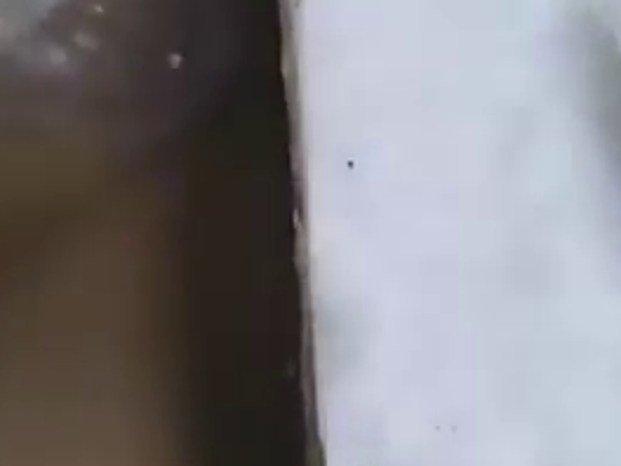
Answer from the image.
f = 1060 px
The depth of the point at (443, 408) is 16.8cm.
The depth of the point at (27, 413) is 17.1cm.
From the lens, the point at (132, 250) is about 16.8cm away.
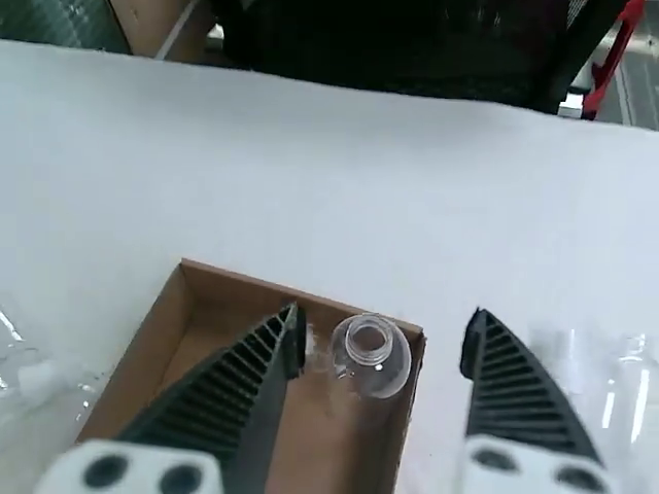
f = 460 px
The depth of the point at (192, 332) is 30.6cm.
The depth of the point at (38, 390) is 28.9cm.
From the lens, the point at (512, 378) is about 10.1cm away.
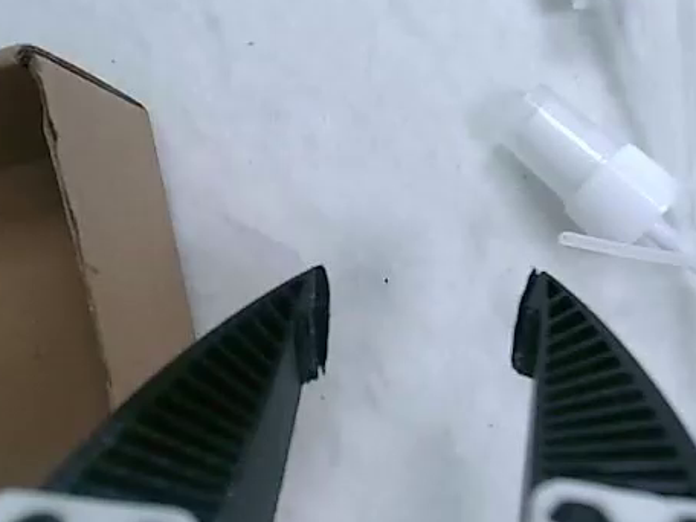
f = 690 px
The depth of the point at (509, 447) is 17.8cm.
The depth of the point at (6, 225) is 21.1cm.
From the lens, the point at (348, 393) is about 18.9cm away.
